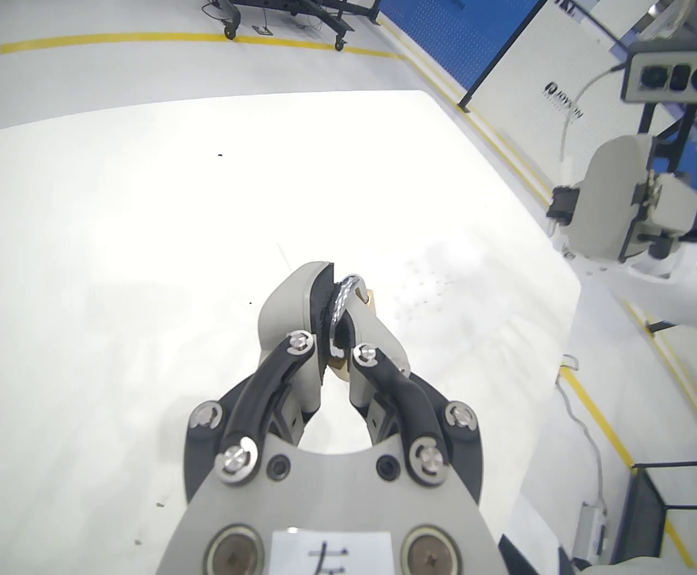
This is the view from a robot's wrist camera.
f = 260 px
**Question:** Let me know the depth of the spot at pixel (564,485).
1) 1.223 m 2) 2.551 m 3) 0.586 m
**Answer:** 1

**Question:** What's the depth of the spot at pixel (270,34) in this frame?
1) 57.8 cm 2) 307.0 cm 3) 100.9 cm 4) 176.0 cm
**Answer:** 4

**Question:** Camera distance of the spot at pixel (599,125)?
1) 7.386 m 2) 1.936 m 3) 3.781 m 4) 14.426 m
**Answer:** 2

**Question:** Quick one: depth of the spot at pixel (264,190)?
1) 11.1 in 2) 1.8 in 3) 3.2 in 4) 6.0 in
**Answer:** 1

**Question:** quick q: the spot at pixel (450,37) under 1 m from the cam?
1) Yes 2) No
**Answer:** 2

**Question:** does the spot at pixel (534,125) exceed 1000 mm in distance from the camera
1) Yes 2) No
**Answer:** 1

